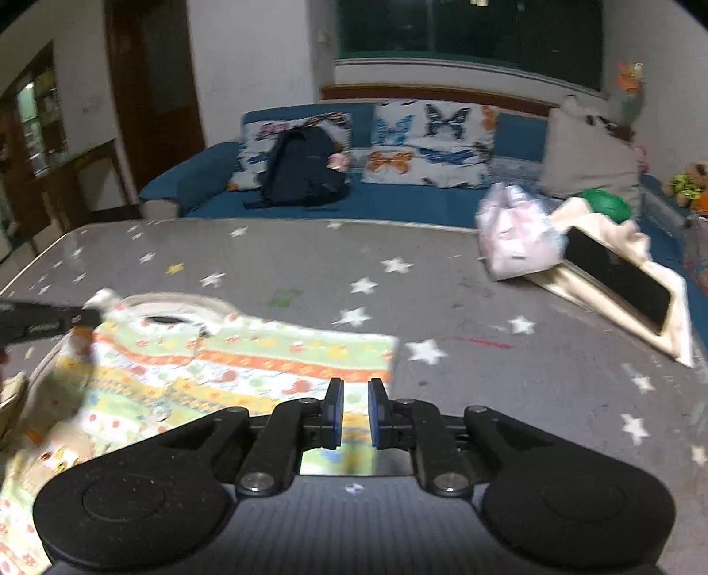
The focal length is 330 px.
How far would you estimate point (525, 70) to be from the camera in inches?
66.83

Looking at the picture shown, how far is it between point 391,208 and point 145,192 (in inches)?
42.60

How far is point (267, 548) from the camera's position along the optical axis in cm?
3.9

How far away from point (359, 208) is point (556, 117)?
1.160 m

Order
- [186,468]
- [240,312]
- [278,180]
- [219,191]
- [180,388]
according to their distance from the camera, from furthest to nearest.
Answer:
[219,191], [278,180], [240,312], [180,388], [186,468]

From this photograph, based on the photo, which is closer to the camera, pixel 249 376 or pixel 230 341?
pixel 249 376

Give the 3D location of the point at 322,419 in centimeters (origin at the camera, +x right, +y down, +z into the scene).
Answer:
(-0.9, 3.3, 9.3)

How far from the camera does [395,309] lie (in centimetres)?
29.9

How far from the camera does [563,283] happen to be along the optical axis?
11.90 inches

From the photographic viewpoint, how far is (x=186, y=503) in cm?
4.5

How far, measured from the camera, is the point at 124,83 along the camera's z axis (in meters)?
1.612

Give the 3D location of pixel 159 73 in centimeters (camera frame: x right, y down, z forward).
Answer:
(-146.7, -176.1, 169.1)

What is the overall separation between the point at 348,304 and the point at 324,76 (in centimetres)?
206.0

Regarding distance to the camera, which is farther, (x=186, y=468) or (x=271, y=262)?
(x=271, y=262)

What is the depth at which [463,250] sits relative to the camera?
37.6 cm

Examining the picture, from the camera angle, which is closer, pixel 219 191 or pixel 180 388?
pixel 180 388

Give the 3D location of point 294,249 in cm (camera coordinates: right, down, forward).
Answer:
(-7.2, -6.9, 39.3)

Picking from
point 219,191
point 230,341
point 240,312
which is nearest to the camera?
point 230,341

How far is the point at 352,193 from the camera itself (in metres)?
1.389

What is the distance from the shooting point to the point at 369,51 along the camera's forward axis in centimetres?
187.9

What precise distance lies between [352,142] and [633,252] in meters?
1.538

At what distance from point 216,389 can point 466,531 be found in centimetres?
22.7

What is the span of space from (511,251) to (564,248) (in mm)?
84
